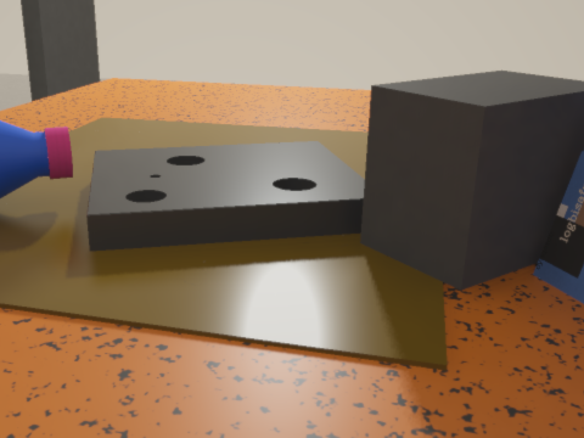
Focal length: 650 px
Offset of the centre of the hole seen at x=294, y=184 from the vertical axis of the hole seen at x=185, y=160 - 3 in
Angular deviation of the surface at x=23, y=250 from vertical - 90°
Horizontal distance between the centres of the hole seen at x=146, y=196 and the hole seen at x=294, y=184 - 3 in
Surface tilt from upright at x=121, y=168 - 90°
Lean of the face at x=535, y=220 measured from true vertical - 0°
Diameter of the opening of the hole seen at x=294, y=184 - 1 in
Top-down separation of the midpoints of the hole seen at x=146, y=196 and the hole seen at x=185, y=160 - 3 in
